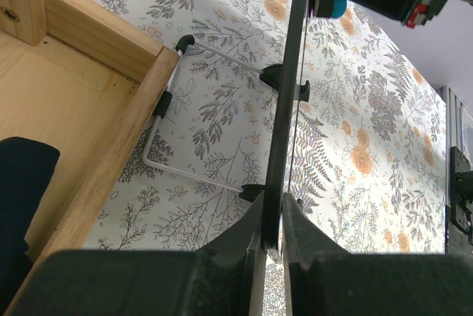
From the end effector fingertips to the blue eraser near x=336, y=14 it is 20.8 centimetres.
